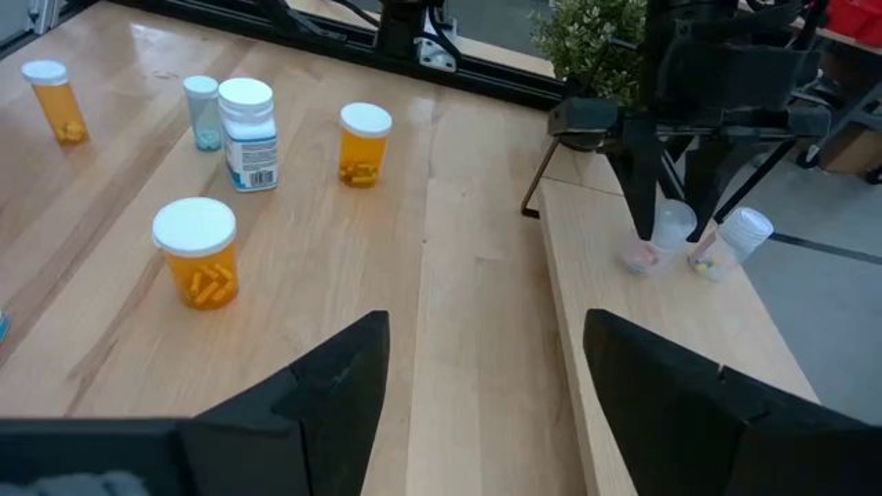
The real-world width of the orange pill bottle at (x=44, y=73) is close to 0.025m.
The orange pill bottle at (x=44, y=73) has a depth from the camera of 0.334m.
